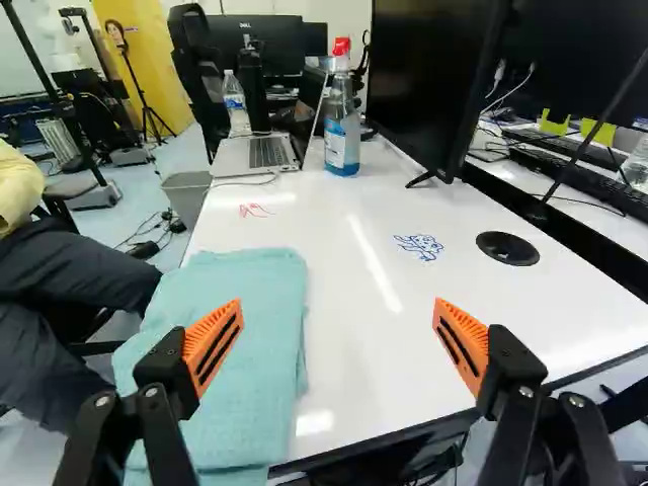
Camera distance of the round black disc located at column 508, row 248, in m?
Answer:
The depth is 0.384 meters.
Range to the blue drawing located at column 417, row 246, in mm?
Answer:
391 millimeters from the camera.
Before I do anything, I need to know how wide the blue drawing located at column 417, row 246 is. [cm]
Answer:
About 7.2 centimeters, judging by the image.
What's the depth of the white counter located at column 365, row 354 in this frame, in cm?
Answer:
25.0 centimeters from the camera.
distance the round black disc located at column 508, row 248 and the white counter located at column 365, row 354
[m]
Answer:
Roughly 0.303 meters in a straight line.
